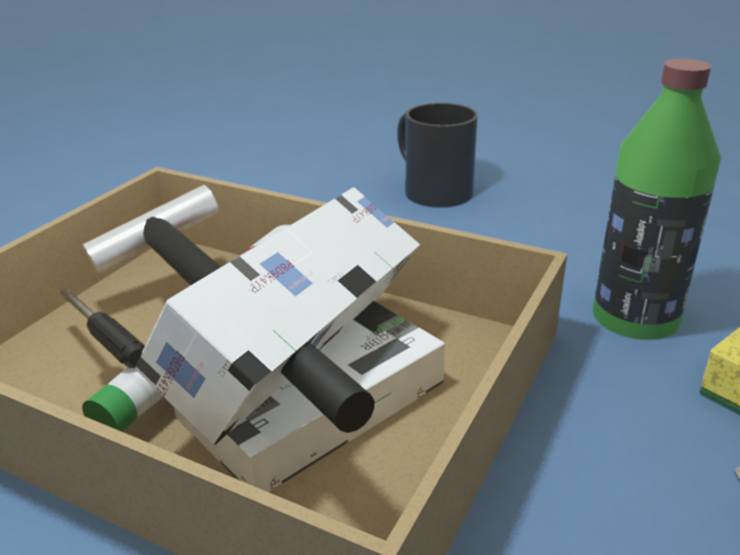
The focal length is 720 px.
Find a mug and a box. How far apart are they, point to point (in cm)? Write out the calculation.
Mug: at (438, 154), depth ≈ 75.2 cm
Box: at (270, 311), depth ≈ 42.0 cm
Difference in the image plane ≈ 19.6 cm
Depth difference = 75.2 - 42.0 = 33.2 cm
Distance = √(difference in the image plane² + depth difference²) = √(19.6² + 33.2²) = 38.6 cm
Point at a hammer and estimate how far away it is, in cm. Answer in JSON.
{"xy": [196, 265], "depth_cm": 51.5}
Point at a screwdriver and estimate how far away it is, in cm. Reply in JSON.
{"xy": [108, 332], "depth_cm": 48.8}
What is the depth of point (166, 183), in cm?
69.6
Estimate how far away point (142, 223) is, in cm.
59.0
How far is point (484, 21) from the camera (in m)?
1.562
